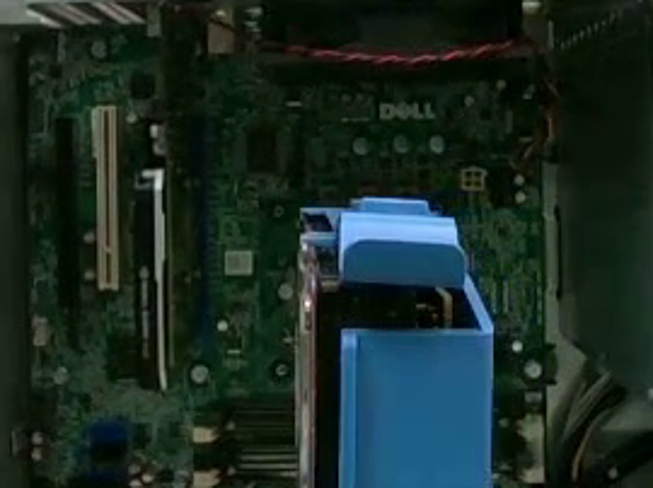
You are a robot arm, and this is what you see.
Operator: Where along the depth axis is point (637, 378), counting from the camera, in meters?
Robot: Maybe 0.343 m.
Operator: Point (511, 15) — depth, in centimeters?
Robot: About 42.7 cm from the camera.
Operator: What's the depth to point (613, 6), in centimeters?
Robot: 34.1 cm.
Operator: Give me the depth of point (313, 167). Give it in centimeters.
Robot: It's 44.8 cm away.
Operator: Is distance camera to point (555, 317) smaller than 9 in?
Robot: no
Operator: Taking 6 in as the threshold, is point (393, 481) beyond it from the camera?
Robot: no
